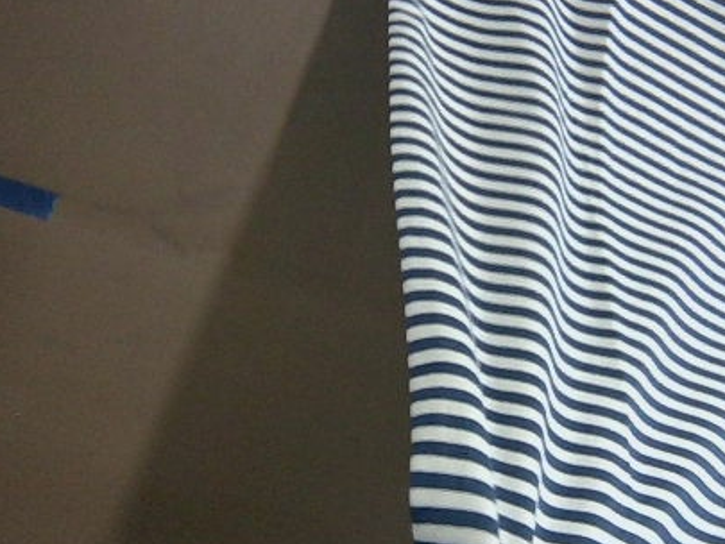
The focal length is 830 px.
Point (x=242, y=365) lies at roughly 299 mm from the camera.
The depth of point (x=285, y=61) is 295 mm.
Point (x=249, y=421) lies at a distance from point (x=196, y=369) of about 27 mm.
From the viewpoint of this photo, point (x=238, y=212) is 297 mm away.
